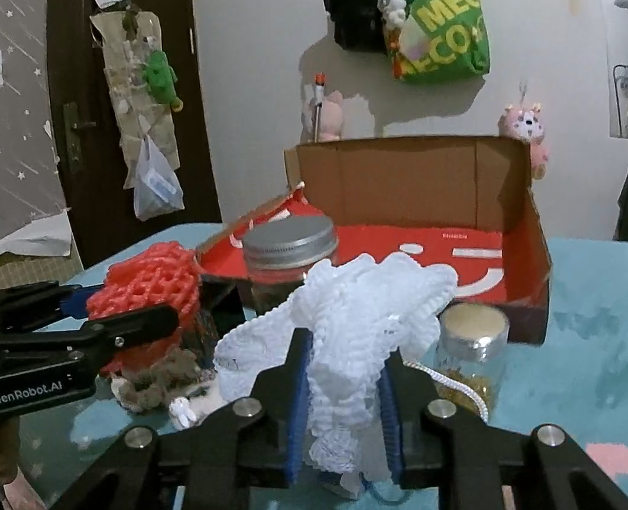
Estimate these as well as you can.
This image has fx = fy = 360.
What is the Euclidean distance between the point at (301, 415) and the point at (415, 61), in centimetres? About 116.7 cm
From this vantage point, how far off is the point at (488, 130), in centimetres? About 110.3 cm
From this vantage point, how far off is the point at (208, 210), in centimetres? About 173.1 cm
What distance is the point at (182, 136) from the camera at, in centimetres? About 152.3 cm
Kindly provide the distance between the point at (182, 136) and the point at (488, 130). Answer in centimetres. About 128.5 cm
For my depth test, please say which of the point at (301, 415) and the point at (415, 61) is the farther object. The point at (415, 61)
